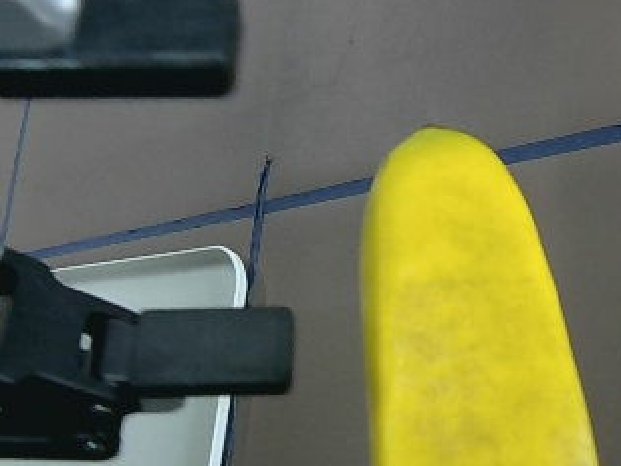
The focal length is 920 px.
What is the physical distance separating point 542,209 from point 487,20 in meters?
0.136

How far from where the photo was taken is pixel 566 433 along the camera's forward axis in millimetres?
121

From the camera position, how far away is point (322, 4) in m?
0.687

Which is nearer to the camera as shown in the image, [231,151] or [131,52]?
[131,52]

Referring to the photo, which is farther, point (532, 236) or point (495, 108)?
point (495, 108)

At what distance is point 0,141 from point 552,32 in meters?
0.695

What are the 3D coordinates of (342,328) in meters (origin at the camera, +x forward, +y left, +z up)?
(0.581, -0.020, -0.060)

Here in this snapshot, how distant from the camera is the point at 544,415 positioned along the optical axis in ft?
0.401

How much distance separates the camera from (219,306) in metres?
0.679

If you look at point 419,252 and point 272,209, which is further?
point 272,209

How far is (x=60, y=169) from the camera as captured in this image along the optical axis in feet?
3.022

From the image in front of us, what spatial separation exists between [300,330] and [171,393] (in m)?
0.343

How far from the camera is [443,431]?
122 millimetres

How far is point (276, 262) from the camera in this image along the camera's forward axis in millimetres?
646

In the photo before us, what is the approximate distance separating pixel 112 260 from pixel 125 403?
0.556 metres

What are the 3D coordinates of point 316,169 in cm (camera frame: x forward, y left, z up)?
(64.2, -0.5, 4.3)

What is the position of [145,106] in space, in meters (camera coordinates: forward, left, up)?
(0.837, 0.141, 0.109)

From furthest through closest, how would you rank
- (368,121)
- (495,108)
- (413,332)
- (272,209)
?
(272,209), (368,121), (495,108), (413,332)

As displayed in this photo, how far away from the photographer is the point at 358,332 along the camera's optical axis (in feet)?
1.871

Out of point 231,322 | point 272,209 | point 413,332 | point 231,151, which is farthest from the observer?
point 231,151

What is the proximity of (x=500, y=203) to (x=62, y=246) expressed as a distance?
2.551 feet

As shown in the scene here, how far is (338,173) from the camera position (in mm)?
624

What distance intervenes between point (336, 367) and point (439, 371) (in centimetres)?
45.3
